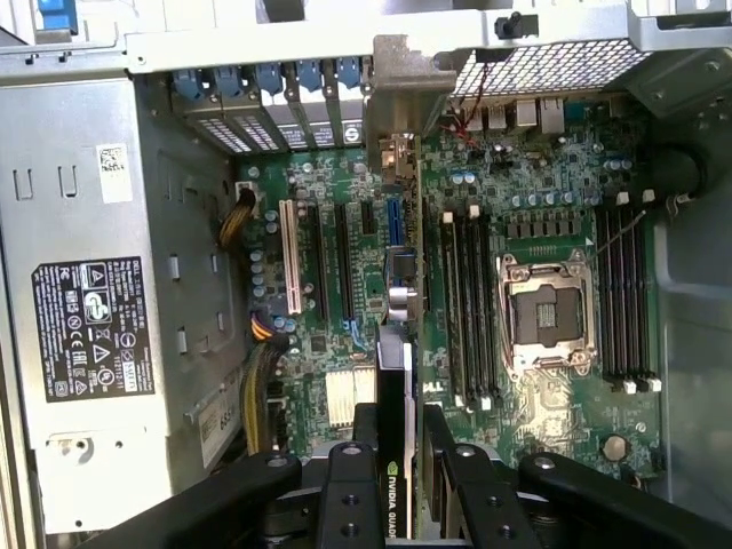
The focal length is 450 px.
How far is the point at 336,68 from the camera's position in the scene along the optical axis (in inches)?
8.84

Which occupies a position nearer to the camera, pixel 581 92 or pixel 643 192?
pixel 581 92

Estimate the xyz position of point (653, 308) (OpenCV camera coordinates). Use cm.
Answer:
(22.9, 2.3, 35.7)

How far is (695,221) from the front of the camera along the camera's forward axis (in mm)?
318

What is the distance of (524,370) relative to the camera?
35.9 cm

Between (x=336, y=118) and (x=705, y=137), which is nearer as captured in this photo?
(x=336, y=118)

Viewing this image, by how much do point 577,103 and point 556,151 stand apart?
0.04 m

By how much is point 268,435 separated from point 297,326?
3.63 inches

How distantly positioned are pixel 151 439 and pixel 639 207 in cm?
36.9

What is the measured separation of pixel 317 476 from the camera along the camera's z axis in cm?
11.1

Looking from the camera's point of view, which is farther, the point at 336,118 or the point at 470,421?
the point at 470,421

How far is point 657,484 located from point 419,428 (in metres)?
0.33

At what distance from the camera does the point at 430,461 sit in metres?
0.13

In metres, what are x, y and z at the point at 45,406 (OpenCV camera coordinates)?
(-0.149, 0.059, 0.208)

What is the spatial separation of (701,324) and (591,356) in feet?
0.25

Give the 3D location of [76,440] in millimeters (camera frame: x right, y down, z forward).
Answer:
(-136, 76, 210)

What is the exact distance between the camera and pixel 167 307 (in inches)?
8.61

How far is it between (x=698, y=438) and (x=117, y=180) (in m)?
0.41

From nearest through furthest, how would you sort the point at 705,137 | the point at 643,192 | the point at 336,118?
1. the point at 336,118
2. the point at 705,137
3. the point at 643,192

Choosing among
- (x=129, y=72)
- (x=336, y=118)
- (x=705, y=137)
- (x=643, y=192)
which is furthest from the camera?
(x=643, y=192)

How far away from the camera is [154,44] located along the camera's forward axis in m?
0.19

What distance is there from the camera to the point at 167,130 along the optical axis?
0.760 feet

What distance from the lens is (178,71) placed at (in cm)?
21.7
